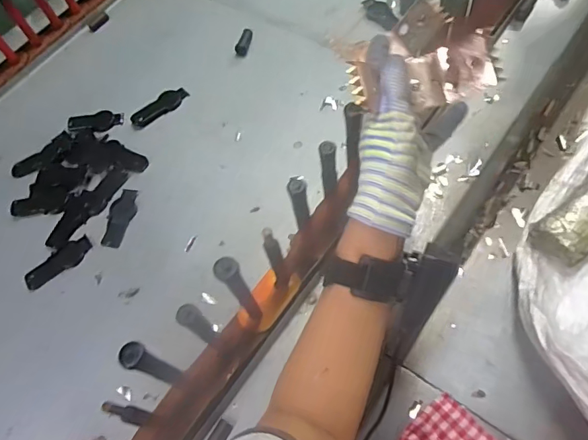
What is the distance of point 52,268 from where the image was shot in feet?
2.02

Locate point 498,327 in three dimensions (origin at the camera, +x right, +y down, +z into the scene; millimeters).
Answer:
(302, 160, 674)

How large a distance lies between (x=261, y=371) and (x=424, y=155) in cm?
29.5

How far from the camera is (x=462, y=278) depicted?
2.354 feet

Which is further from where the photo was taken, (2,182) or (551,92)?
(551,92)

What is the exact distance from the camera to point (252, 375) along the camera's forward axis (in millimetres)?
507

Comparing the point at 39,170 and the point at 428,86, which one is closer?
the point at 428,86

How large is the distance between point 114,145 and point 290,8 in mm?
377

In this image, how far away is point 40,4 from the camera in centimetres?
77.9

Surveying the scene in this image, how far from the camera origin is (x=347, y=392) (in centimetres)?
37.4

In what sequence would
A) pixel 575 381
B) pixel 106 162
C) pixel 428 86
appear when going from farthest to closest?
pixel 106 162, pixel 575 381, pixel 428 86

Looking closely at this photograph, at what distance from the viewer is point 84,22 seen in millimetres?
838

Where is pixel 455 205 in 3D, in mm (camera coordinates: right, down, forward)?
(208, -18, 589)

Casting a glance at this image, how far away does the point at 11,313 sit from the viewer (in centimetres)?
59.5

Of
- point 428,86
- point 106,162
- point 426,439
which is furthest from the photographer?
point 106,162

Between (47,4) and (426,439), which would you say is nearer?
(426,439)

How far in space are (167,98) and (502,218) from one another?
577 millimetres

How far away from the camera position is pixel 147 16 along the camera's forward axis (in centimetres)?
84.0

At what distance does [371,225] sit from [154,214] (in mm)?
375

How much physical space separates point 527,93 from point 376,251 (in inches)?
16.99

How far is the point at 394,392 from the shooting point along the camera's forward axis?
65.9cm

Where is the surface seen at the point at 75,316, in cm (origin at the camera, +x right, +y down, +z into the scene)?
(-28.4, 12.6, 58.2)

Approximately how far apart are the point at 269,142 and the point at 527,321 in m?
0.43
